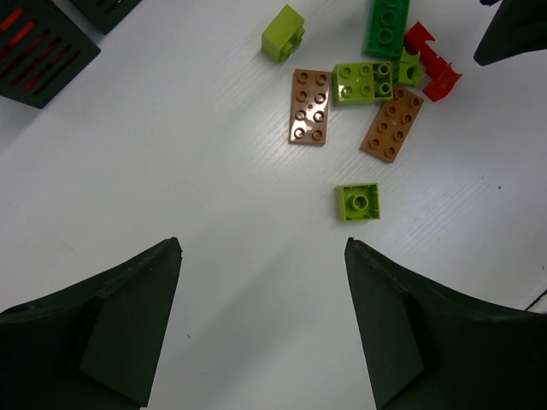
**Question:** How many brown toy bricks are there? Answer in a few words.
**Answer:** Two brown bricks

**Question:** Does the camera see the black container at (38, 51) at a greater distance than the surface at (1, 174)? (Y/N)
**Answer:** N

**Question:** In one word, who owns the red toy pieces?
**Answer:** Unknown

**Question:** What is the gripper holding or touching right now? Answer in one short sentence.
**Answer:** The gripper isn't holding anything.

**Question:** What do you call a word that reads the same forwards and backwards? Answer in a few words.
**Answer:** A palindrome

